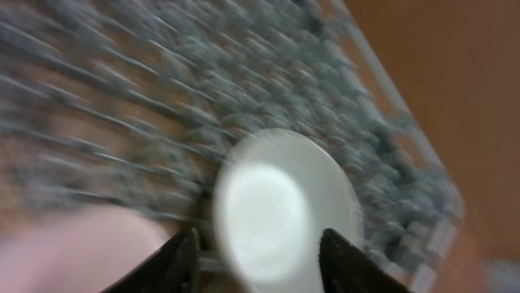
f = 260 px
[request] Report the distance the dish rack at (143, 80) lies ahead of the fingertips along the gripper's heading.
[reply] About 8.8 inches.
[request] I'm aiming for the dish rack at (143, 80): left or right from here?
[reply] Left.
